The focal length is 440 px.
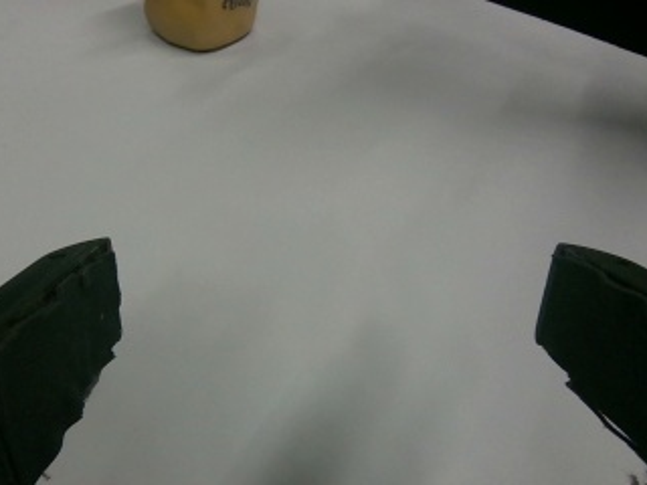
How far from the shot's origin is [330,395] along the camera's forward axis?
164 millimetres

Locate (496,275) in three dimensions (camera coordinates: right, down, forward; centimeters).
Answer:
(8.3, 1.6, 22.1)

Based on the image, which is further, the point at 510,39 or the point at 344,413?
the point at 510,39

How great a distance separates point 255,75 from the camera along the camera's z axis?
0.982ft

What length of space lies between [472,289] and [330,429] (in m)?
0.098

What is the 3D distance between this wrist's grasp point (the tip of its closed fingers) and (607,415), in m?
0.063

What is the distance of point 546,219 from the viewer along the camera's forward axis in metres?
0.257

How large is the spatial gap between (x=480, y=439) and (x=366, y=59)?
28.0 cm

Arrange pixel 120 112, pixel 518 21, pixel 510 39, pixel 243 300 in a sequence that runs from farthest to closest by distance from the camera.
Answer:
pixel 518 21 → pixel 510 39 → pixel 120 112 → pixel 243 300

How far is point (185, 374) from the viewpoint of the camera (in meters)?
0.157

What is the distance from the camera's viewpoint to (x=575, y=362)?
85 mm

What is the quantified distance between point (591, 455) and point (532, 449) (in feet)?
0.075

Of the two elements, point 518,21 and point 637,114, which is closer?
point 637,114

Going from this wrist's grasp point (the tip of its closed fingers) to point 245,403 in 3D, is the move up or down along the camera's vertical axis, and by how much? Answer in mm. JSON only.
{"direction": "down", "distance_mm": 51}

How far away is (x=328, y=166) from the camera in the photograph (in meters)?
0.250

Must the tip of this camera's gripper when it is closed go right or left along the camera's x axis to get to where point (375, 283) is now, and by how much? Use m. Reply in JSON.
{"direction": "right", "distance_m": 0.022}

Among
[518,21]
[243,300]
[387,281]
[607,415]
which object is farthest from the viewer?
[518,21]

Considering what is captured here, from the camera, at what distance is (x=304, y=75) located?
0.311m

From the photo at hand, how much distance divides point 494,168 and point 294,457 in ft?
0.694

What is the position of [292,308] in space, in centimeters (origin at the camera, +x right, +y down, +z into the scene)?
(-1.4, 2.8, 18.4)

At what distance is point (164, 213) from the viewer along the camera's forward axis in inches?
8.04

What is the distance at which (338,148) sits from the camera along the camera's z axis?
0.863 ft

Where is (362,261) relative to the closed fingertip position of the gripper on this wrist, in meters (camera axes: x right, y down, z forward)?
(0.018, 0.003, 0.097)

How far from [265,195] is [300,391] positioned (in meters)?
0.104

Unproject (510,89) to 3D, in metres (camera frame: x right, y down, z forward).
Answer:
(0.144, -0.118, 0.351)

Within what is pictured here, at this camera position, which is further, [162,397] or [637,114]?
[637,114]

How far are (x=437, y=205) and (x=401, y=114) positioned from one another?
8.6 centimetres
